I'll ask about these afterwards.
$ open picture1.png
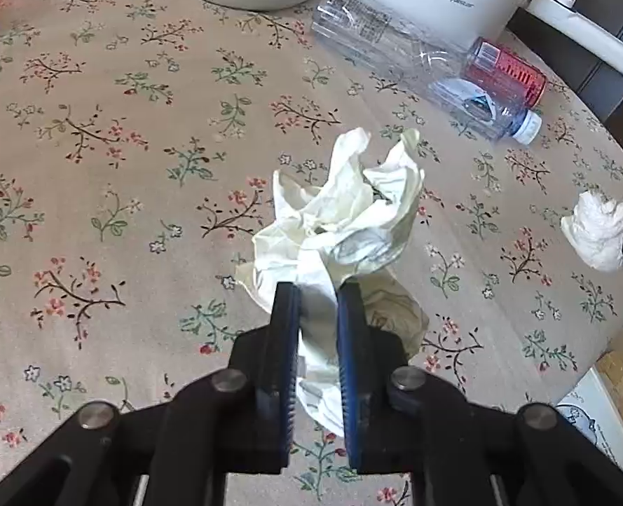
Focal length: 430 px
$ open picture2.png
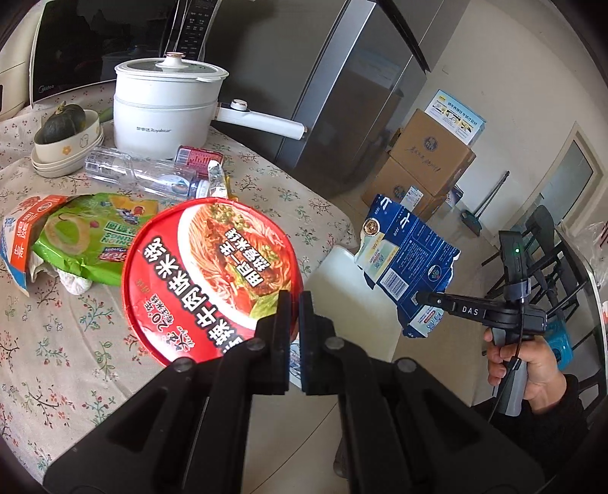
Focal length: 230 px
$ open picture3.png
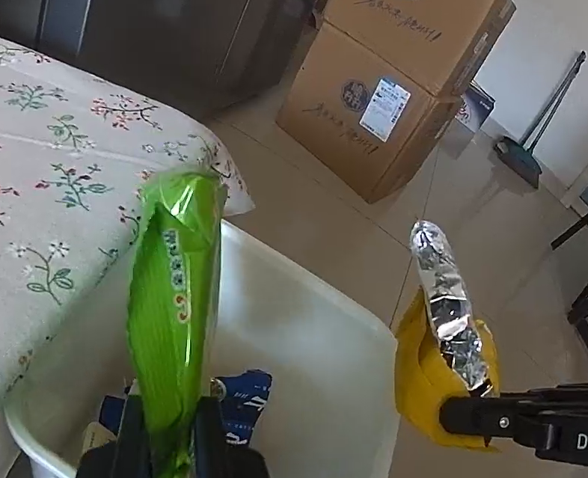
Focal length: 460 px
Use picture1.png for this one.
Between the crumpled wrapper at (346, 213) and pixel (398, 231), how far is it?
About 17 mm, straight-line.
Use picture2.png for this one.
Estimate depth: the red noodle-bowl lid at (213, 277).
Roughly 138 mm.
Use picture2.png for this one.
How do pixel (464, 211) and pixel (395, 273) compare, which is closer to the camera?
That's pixel (395, 273).
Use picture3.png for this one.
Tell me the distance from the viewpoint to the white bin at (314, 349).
378 mm from the camera.
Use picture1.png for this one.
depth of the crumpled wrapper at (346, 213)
Around 129 mm.
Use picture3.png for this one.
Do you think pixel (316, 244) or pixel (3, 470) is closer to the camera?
Going with pixel (3, 470).
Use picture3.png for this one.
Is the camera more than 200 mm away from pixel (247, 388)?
Yep
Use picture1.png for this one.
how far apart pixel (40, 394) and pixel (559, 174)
It comes to 458 mm.
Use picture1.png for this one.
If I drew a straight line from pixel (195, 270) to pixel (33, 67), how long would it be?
Looks like 228 mm.
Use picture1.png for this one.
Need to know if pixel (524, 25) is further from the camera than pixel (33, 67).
Yep
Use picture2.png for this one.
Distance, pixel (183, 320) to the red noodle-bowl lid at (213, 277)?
About 34 mm apart.
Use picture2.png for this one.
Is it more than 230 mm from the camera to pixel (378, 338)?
Yep
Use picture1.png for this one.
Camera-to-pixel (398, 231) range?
Looks like 126 mm.
